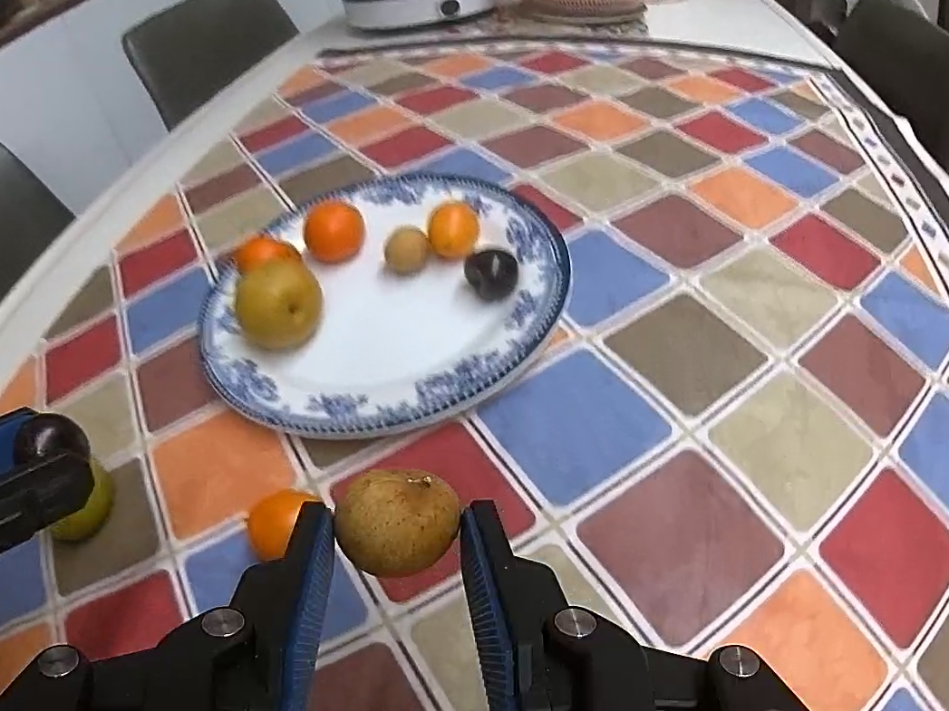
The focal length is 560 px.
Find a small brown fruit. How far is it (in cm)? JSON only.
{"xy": [395, 522], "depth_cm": 11.4}
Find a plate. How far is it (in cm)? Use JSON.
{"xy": [400, 354], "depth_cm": 28.9}
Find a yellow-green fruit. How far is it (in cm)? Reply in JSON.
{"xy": [88, 526], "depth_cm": 24.6}
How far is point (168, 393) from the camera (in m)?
0.31
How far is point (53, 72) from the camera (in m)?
0.87
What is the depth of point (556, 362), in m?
0.27
